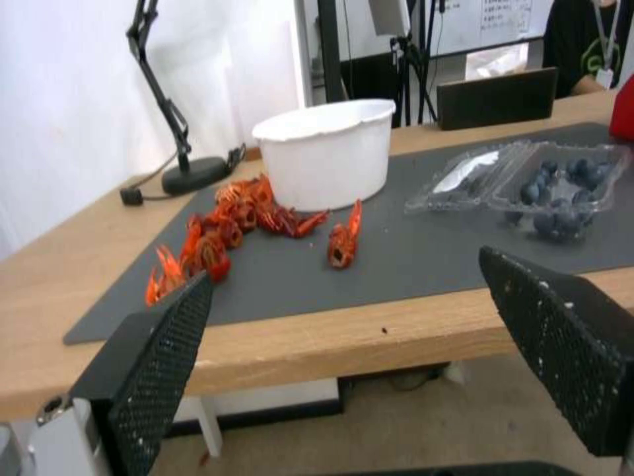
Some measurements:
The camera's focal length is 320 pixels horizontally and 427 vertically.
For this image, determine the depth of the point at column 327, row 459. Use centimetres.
104.5 cm

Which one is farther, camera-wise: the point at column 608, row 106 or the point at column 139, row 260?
the point at column 608, row 106

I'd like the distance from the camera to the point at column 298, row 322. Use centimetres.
28.2 cm

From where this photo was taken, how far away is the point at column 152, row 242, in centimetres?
48.6 cm

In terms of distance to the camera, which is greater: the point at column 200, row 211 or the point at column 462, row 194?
the point at column 200, row 211

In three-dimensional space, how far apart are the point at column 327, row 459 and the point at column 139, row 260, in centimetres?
84.1 cm

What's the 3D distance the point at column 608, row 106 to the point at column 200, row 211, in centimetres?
84.2 cm

